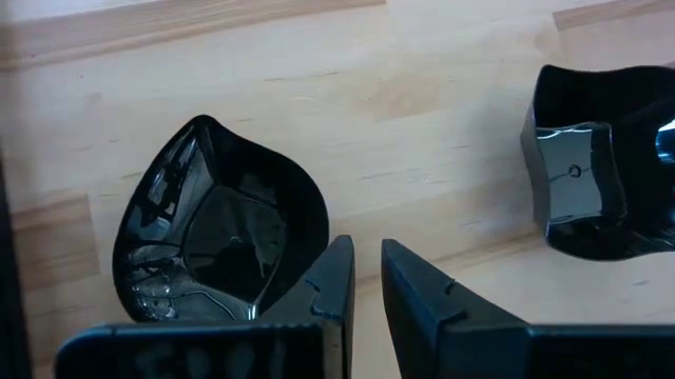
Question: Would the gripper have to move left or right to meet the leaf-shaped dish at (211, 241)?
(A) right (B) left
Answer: B

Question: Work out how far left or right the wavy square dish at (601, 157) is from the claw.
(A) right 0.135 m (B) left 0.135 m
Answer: A

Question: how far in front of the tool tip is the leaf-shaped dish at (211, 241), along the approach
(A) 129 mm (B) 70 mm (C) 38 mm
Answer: C

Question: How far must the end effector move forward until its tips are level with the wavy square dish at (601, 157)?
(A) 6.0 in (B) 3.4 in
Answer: B

